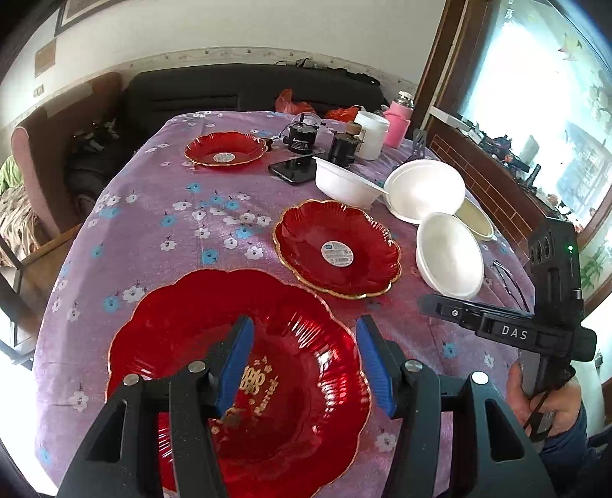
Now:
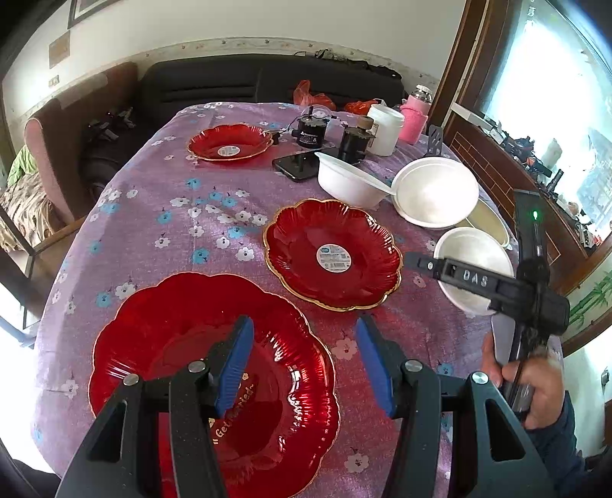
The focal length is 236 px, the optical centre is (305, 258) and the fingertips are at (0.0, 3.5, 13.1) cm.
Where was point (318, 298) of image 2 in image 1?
[331, 289]
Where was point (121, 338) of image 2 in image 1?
[137, 340]
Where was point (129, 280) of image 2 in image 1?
[137, 283]
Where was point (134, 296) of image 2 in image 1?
[149, 296]
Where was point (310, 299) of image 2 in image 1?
[325, 289]
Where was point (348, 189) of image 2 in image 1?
[345, 190]
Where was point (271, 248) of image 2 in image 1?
[281, 245]
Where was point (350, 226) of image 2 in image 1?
[350, 224]
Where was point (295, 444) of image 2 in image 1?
[331, 428]
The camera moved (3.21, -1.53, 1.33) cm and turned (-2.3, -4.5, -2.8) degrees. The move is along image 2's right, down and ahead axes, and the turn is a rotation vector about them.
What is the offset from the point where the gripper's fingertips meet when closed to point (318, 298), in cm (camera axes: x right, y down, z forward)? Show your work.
Match in image 1: (331, 289)
Lens distortion: small
Corrected for the turn = (331, 289) rotated by (2.3, 4.5, 2.8) degrees = (348, 281)
Shift in x = 348 - 318 = 30 px
Pixels from centre = 348 - 305 = 43 px
Depth = (focal length * move right - pixels from centre * move ahead) / shift = (236 * 3.21 - 43 * 1.33) / 30 = (757.56 - 57.19) / 30 = 700.37 / 30 = 23.3 cm
Right of the camera = (x - centre x) * depth / focal length = (318 - 305) * 23.3 / 236 = 1.3 cm
Down from the camera = (y - centre y) * depth / focal length = (298 - 258) * 23.3 / 236 = 3.9 cm
From the fingertips = (right, down, depth) - fingertips = (1.3, 3.9, 23.3) - (0.0, 3.5, 13.1) = (1.3, 0.4, 10.2) cm
Between the fingers? no
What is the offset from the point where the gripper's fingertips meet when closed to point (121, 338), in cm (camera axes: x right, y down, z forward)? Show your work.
Match in image 1: (137, 340)
Lens distortion: too large to triangulate
Depth by eye: about 15.0 cm
Right of the camera: about -16.1 cm
Down from the camera: about 7.0 cm
From the fingertips = (right, down, depth) - fingertips = (-16.1, 7.0, 15.0) - (0.0, 3.5, 13.1) = (-16.1, 3.5, 1.9) cm
Between the fingers? no
